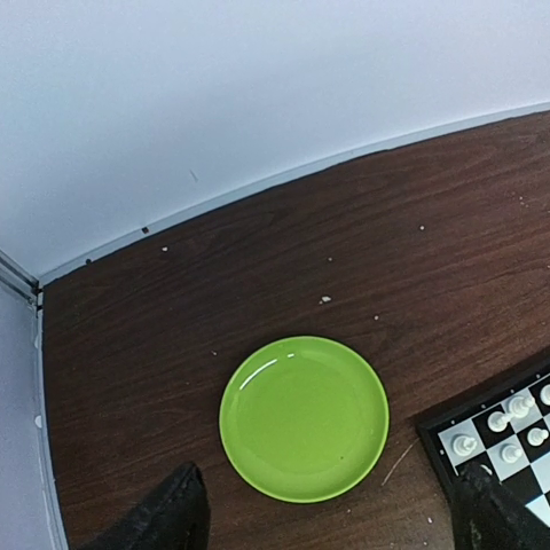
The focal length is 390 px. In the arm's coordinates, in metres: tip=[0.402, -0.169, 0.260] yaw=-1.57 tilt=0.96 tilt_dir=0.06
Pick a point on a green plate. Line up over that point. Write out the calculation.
Green plate: pixel (304, 417)
Spot straight below the gripper: (355, 490)
Offset right in the image ≈ -0.045 m
Offset up in the image ≈ 0.066 m
Image right, in the arm's axes = (cos(yaw), sin(yaw)) = (cos(-1.57), sin(-1.57)) = (0.001, -1.000)
Image up, in the arm's axes = (-sin(yaw), cos(yaw)) = (1.000, 0.001)
Move = offset right × image right + offset up × image up = -0.045 × (0.001, -1.000) + 0.066 × (1.000, 0.001) = (0.066, 0.045) m
New position = tip + move = (0.402, -0.169) + (0.066, 0.045) = (0.468, -0.124) m
Distance to move = √(0.066² + 0.045²) = 0.080 m
Lined up before moving (within 0.02 m)? 0.080 ≥ 0.02, so no
